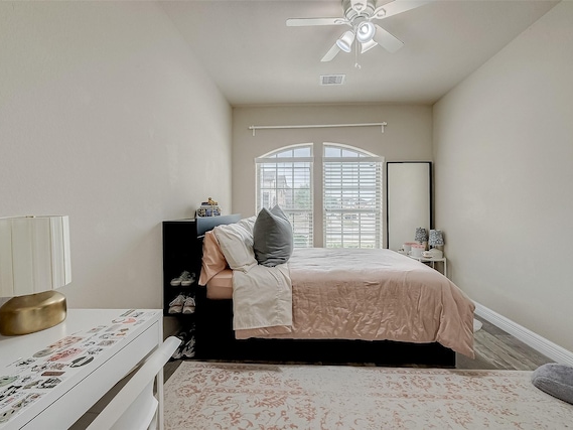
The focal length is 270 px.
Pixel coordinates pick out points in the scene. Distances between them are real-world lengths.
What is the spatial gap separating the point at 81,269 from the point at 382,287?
184 centimetres

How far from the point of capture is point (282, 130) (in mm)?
4287

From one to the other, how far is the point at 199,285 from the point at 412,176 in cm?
350

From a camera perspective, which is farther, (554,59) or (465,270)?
(465,270)

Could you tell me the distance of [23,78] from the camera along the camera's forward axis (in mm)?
1107

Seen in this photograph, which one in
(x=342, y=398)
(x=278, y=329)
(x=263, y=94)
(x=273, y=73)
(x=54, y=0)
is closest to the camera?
(x=54, y=0)

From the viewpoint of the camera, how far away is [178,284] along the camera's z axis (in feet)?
7.11

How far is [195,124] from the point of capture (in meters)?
2.87

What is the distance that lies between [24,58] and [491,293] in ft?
13.1

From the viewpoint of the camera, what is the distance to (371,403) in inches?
63.4

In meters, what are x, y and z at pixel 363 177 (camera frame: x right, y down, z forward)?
(1.23, -0.60, 4.28)

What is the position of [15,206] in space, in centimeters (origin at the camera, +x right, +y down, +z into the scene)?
(-106, -3, 108)

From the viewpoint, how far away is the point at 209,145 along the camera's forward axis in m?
3.30

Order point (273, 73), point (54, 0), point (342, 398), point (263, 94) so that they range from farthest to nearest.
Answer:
1. point (263, 94)
2. point (273, 73)
3. point (342, 398)
4. point (54, 0)

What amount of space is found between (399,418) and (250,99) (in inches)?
156

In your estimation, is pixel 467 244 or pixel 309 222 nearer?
pixel 467 244

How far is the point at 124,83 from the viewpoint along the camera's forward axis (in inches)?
67.9

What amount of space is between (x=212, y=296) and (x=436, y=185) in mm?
3624

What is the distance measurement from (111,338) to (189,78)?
8.34ft

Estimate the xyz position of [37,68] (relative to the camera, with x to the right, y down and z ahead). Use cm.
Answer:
(-105, -62, 117)

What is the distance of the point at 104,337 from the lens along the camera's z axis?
37.0 inches

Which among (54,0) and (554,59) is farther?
(554,59)

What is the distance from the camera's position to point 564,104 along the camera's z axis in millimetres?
2019
